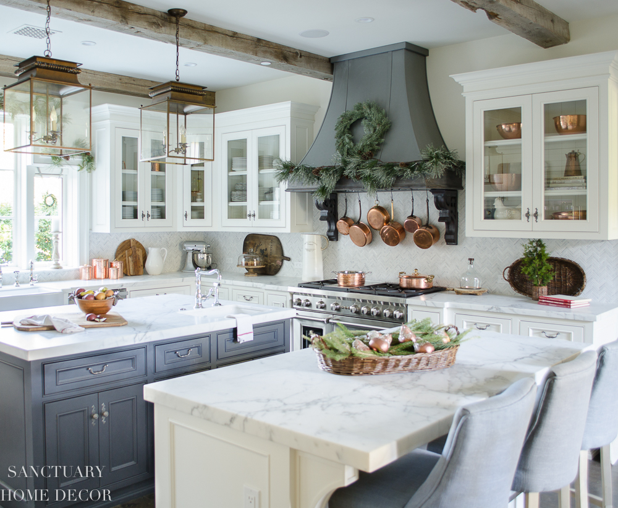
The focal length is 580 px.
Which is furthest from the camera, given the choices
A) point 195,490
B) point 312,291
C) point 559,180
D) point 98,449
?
point 312,291

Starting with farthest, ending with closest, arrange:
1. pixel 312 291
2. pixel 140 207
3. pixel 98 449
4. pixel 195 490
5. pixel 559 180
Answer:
pixel 140 207, pixel 312 291, pixel 559 180, pixel 98 449, pixel 195 490

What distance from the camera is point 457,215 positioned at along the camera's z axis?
4.58 metres

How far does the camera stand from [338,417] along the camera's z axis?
1668 millimetres

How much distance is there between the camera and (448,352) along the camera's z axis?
224 cm

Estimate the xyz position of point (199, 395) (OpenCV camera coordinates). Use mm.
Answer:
(-357, 461, 1896)

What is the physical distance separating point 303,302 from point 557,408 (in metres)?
3.15

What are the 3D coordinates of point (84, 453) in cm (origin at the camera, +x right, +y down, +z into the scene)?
(-110, 97, 284)

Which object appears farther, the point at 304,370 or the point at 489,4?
the point at 489,4

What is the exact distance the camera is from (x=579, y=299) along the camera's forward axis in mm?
3699

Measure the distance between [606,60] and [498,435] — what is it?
2881 mm

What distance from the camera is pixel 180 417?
1.93 meters

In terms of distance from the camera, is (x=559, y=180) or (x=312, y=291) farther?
(x=312, y=291)

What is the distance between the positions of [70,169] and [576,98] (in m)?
4.47

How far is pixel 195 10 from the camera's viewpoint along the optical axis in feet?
12.3

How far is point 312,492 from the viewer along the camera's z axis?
5.19ft

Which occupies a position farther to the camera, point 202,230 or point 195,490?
point 202,230

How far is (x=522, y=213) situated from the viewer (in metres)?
3.91

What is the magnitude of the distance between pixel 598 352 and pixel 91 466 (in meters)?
2.38

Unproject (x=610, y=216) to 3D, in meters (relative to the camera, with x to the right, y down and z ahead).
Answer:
(1.88, -0.23, 3.61)

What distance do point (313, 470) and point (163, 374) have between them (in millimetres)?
1715

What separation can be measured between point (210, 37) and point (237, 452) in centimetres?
314

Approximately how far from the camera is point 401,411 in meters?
1.74
